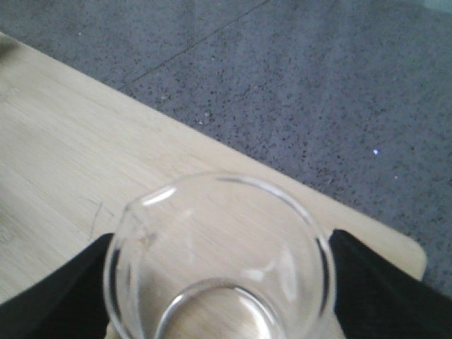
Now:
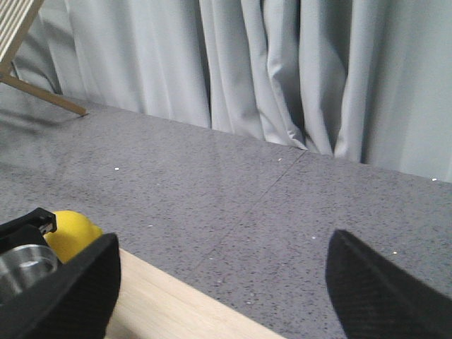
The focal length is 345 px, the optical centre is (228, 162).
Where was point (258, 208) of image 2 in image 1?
[232, 28]
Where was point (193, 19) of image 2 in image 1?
out of view
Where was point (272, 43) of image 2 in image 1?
out of view
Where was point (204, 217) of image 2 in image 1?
[156, 32]
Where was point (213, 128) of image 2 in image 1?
out of view
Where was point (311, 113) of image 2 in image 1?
out of view
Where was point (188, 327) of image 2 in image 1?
[102, 133]
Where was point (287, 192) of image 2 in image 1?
[274, 15]
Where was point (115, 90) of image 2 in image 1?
out of view
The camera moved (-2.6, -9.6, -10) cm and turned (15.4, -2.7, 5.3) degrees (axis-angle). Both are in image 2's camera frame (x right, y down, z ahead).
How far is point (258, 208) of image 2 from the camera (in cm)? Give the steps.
In image 1: (232, 28)
Lens distortion: small
Corrected for the turn = (232, 28) rotated by (-15.4, 2.7, -5.3) degrees = (240, 126)
Shift in y = 126 − 208 = -82 px
Pixels from centre = 126 − 162 = -36 px
Depth = (focal length × move down − pixels from centre × move ahead) ÷ shift = (345 × (-9.6) − (-36) × (-10)) ÷ (-82) = (-3312 − 360) ÷ (-82) = -3672 ÷ (-82) = 44.8 cm
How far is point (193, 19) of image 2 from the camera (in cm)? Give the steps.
In image 1: out of view, so can't triangulate
Depth ≈ 60.3 cm
